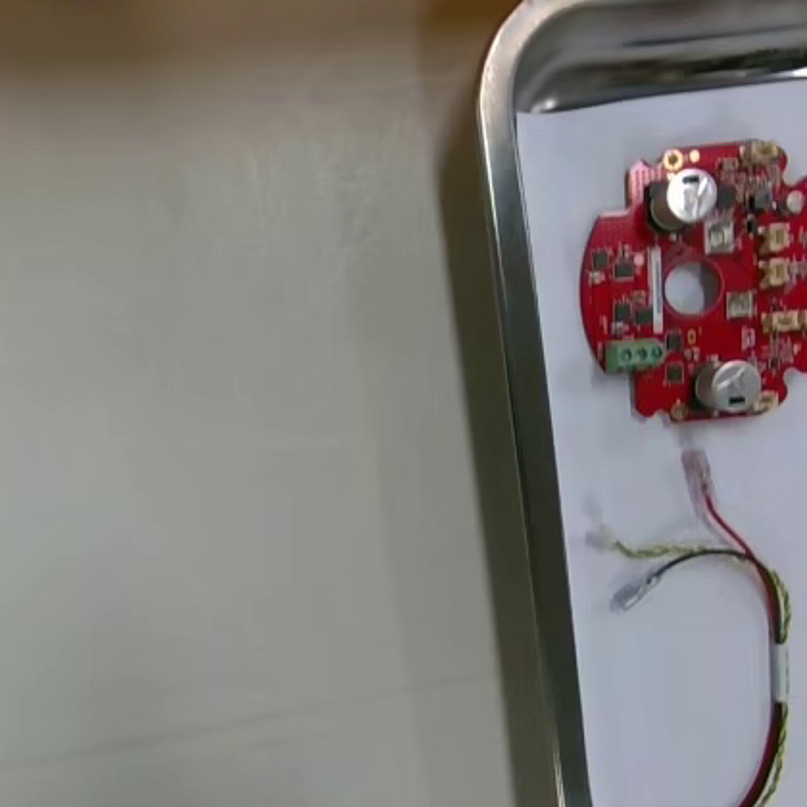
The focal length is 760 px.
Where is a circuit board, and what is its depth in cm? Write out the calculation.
Location: (748, 241)
Edges: (693, 146), (693, 419)
Size in pixels = 419 - 146 = 273 px
Physical size ≈ 9.4 cm
Distance = focal length × physical size / size in pixels = 760 × 9.4 / 273 = 26.2 cm
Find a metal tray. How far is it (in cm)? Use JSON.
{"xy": [635, 31], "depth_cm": 24.3}
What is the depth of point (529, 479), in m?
0.250
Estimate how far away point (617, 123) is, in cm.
25.6
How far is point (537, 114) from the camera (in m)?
0.252
